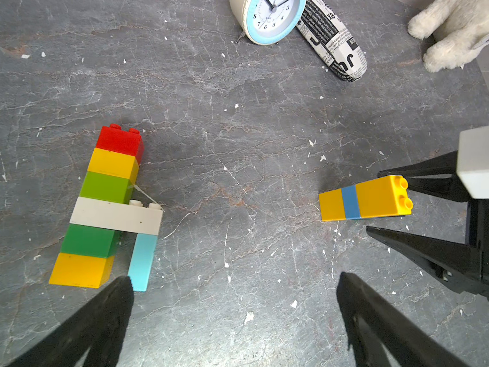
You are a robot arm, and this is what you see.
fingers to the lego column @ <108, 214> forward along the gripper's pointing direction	2.9 inches
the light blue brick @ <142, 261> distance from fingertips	4.1 inches
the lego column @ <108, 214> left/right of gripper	Left
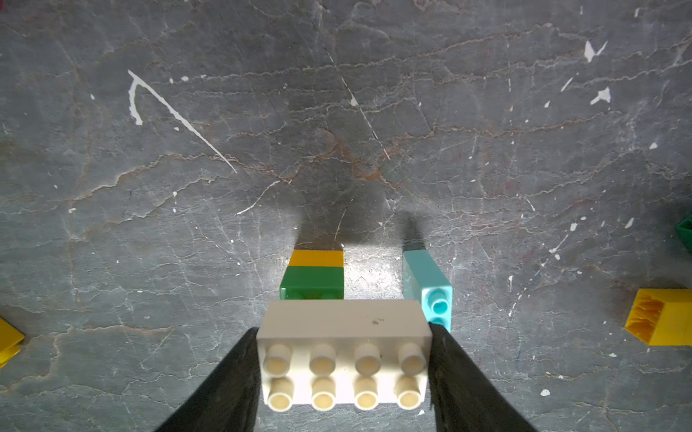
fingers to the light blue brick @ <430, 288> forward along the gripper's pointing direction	1.0 inches
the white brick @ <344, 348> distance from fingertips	0.5 inches
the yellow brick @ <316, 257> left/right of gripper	Left
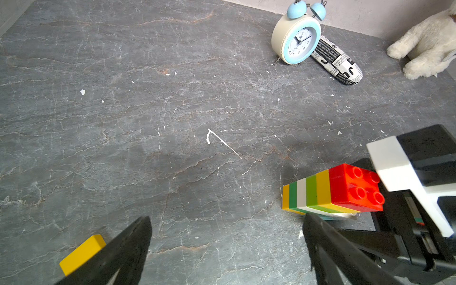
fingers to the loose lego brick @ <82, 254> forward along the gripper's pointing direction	1.2 inches
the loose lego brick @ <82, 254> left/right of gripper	Left
